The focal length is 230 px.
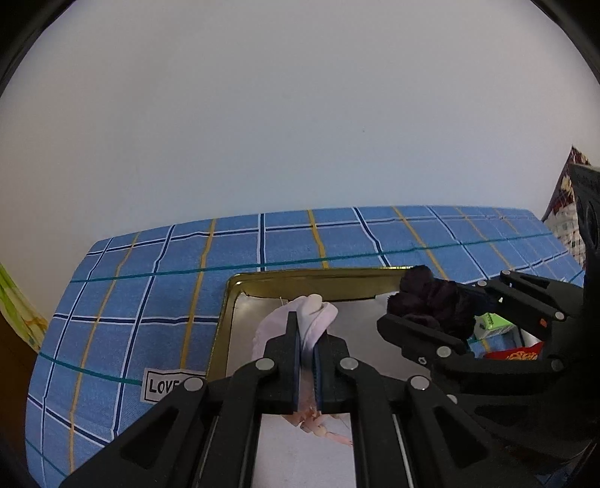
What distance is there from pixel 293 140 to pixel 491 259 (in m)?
0.37

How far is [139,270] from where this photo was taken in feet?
0.91

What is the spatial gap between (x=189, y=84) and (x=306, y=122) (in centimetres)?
19.1

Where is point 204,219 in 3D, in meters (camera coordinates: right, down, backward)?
(-0.165, -0.059, -0.371)

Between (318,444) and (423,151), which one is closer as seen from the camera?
(318,444)

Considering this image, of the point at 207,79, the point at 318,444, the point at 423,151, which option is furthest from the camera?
the point at 423,151

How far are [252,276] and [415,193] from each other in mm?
338

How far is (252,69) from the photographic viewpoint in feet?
0.81

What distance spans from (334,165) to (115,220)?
412 mm

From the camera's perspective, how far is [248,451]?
4.0cm

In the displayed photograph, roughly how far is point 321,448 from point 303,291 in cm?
14.3

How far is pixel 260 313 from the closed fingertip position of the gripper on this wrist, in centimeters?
9.5

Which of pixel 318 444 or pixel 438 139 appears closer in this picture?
pixel 318 444

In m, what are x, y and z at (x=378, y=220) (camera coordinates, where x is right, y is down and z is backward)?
(0.124, -0.054, -0.357)

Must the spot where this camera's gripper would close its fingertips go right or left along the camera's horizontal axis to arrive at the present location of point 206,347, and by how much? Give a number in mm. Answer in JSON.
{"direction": "left", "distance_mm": 92}

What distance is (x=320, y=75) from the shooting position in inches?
10.32

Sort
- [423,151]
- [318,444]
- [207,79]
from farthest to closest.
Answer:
[423,151]
[207,79]
[318,444]

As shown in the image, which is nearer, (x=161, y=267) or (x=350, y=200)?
(x=161, y=267)

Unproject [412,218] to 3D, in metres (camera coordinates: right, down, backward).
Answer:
(0.191, -0.061, -0.365)

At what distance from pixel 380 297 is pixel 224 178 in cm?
28.2

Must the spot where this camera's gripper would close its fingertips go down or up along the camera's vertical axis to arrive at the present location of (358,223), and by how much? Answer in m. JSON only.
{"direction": "up", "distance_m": 0.082}

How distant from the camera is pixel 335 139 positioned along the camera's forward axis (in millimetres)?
320

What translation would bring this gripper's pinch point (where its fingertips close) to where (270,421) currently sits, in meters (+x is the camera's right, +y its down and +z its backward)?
(-0.023, 0.092, -0.011)

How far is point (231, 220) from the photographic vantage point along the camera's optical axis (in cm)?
35.7

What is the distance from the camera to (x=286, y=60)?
244 mm

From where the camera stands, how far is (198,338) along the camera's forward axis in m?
0.21

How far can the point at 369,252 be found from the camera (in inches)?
11.78
